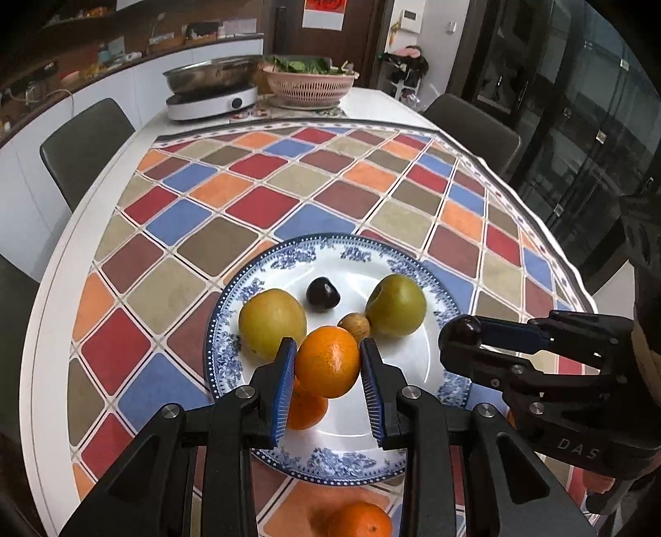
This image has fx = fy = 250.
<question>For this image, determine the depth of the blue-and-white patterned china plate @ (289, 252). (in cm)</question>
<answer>About 23.3cm</answer>
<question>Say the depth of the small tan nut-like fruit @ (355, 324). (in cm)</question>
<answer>About 17.9cm</answer>
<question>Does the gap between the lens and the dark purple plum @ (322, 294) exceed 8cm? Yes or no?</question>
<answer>Yes</answer>
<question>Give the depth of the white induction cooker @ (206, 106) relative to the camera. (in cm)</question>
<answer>About 42.6cm</answer>
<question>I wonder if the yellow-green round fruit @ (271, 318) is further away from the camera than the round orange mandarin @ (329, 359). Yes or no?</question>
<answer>Yes</answer>
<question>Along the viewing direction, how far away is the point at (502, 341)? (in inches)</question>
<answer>About 5.1in</answer>
